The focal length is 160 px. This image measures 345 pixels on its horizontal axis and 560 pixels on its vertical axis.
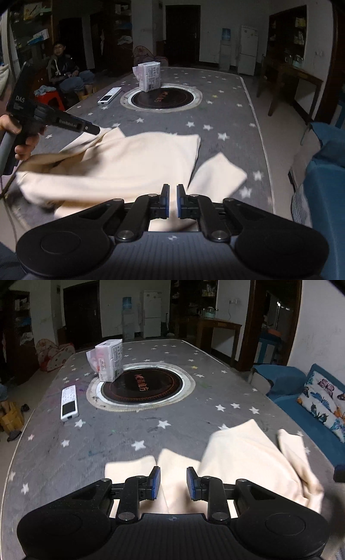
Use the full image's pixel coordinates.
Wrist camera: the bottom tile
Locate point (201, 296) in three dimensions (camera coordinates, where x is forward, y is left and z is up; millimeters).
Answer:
(2450, -601, 2855)

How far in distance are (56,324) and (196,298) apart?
3.446m

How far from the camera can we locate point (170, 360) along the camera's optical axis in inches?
22.93

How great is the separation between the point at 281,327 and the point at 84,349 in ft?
15.221

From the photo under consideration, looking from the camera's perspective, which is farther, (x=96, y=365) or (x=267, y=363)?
(x=267, y=363)

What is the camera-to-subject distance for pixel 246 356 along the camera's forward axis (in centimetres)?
215.4

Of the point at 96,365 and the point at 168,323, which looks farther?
the point at 168,323

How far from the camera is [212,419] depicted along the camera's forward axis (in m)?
0.326

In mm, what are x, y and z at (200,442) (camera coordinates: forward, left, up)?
(279, -48, -18)

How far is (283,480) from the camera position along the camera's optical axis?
0.208 m

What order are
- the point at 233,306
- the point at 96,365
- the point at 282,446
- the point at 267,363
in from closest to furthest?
the point at 282,446 < the point at 96,365 < the point at 233,306 < the point at 267,363

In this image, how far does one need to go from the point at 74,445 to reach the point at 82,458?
0.040m

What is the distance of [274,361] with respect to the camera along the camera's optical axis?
8.756 ft

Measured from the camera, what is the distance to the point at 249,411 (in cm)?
35.7

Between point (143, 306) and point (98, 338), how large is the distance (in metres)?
1.530

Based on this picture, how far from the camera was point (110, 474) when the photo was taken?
20.8 cm

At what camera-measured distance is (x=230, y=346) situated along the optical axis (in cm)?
228.3

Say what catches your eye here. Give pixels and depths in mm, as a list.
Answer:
- white tissue pack (107, 364): 406 mm
- round black hotplate (142, 385): 432 mm
- cream garment (241, 458): 244 mm
- white remote (69, 402): 334 mm
- blue sofa (296, 414): 927 mm
- grey star-patterned table (129, 435): 283 mm
